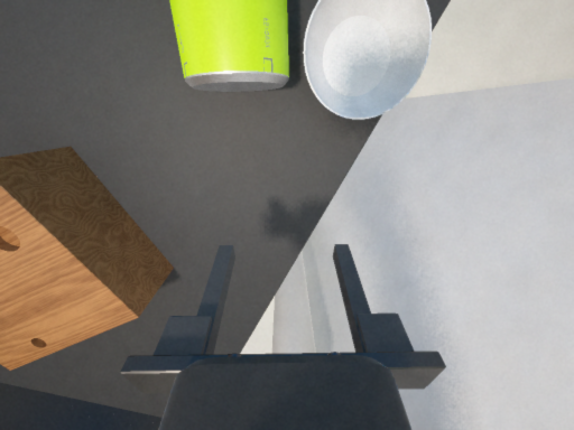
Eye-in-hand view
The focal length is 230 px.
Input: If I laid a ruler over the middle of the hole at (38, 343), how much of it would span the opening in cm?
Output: 1.4 centimetres
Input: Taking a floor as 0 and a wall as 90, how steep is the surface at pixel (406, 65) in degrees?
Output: 54 deg
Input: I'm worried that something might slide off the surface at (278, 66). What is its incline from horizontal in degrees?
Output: 56 deg
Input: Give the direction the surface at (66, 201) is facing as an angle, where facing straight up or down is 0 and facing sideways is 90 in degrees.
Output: 90 deg
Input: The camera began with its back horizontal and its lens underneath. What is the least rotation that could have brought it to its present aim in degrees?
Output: 24 deg
